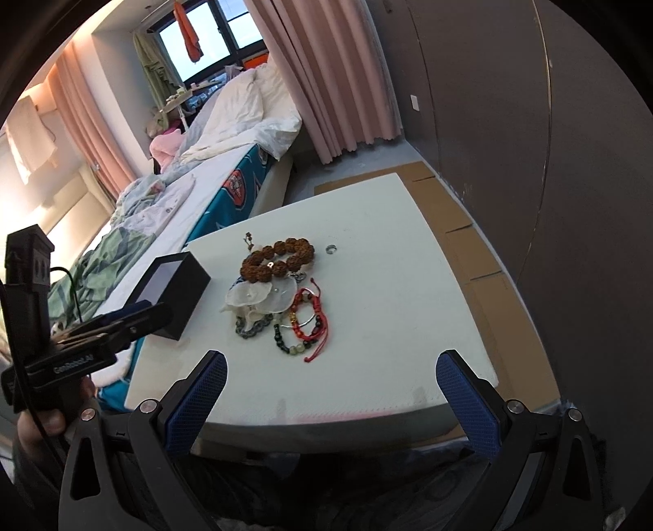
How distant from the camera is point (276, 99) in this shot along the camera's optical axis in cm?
134.2

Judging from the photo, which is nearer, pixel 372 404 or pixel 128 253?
pixel 372 404

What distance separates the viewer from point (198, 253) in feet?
1.431

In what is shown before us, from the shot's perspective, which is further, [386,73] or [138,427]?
[386,73]

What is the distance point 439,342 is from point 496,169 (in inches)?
27.31

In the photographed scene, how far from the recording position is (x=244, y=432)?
209mm

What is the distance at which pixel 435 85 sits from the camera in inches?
28.98

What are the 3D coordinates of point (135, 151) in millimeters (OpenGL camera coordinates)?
(-1722, 1149, -1498)

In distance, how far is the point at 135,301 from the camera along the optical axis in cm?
31.2

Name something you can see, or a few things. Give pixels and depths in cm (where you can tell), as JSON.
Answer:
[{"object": "small ring", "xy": [330, 248]}, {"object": "brown bead bracelet", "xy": [277, 258]}, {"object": "bed", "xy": [163, 204]}, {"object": "white table", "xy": [408, 286], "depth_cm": 23.9}]

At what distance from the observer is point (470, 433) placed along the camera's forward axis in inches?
2.69

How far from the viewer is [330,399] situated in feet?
0.618

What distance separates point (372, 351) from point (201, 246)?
0.400 metres

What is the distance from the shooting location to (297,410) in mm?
189

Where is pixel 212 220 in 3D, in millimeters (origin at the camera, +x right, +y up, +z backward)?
(-310, 160, -600)

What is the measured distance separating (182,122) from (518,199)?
7.344 ft

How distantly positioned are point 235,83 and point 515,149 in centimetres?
181.5

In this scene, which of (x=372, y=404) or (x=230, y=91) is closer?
(x=372, y=404)
